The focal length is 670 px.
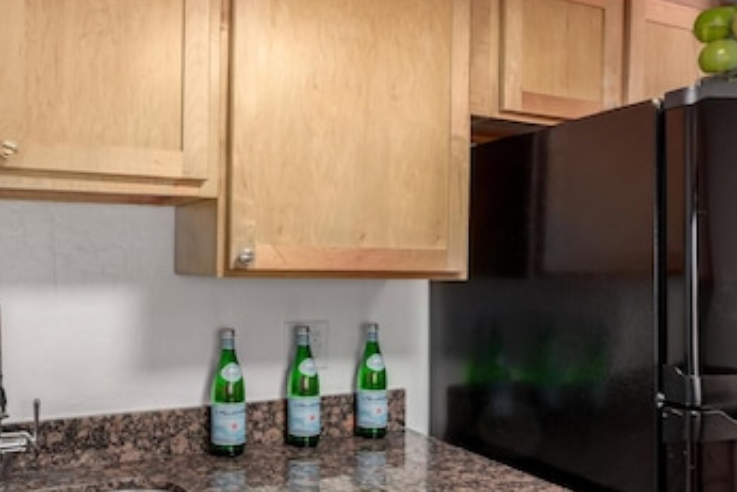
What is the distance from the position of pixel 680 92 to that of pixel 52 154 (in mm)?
1144

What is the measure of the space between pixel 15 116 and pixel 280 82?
52 cm

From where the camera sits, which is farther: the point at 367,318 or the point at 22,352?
the point at 367,318

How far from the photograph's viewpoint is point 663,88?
201 centimetres

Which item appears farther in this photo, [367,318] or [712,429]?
[367,318]

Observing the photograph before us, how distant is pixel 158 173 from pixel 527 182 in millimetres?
866

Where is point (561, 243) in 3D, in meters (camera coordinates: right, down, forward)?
(0.41, 0.00, 1.54)

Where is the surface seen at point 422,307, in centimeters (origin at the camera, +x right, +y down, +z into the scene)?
(14, 18, 192)

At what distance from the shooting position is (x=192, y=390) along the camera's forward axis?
157 centimetres

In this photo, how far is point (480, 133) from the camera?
1.98 meters

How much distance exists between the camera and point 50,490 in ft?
4.15

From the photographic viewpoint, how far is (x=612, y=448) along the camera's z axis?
140 centimetres

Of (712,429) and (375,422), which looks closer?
(712,429)

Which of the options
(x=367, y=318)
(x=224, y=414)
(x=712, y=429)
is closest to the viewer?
(x=712, y=429)

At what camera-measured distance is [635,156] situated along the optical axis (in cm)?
138

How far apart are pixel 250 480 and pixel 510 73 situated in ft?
3.75

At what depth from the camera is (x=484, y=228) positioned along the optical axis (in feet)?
5.80

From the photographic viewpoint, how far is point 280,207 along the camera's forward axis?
137 cm

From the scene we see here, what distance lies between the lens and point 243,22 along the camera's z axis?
4.36 ft

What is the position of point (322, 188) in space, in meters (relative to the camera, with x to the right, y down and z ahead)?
(-0.10, -0.12, 1.42)

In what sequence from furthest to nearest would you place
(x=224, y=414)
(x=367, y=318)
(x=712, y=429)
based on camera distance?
(x=367, y=318) → (x=224, y=414) → (x=712, y=429)

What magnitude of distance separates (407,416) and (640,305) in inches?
30.1

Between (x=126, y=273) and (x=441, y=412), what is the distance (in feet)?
3.09
